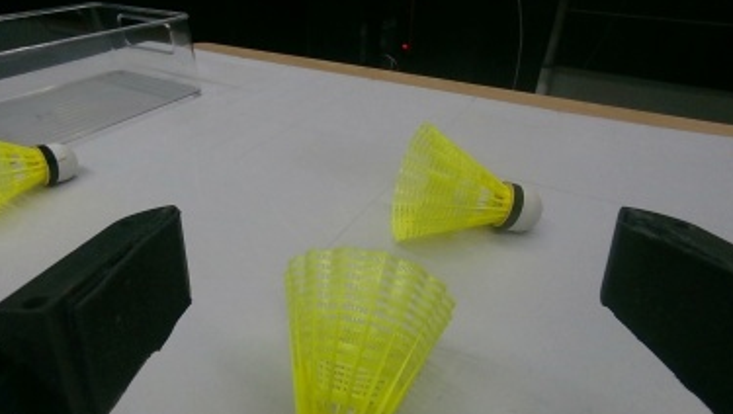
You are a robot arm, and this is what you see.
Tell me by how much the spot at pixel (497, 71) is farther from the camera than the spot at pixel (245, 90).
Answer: 1192 millimeters.
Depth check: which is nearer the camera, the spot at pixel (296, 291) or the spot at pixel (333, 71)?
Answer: The spot at pixel (296, 291).
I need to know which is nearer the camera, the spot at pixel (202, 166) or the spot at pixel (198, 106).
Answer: The spot at pixel (202, 166).
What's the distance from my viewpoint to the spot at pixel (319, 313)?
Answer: 136 millimeters.
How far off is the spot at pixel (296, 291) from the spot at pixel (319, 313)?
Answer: 14 millimeters.
